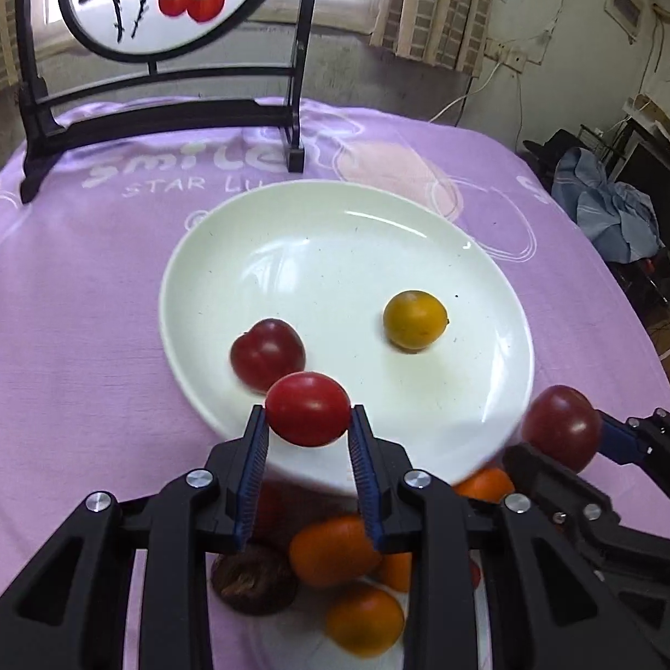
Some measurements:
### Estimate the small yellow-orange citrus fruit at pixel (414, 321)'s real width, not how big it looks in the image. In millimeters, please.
I'd estimate 42 mm.

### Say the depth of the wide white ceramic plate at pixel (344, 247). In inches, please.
Roughly 10.7 in from the viewpoint.

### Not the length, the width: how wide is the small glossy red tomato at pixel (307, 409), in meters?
That'd be about 0.030 m.

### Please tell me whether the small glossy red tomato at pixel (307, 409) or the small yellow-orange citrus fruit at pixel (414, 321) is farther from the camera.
The small yellow-orange citrus fruit is the more distant one.

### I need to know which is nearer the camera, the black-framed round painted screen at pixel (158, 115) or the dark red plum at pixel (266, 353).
The dark red plum is closest.

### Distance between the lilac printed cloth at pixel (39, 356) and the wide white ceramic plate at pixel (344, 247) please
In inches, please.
approx 10.0 in

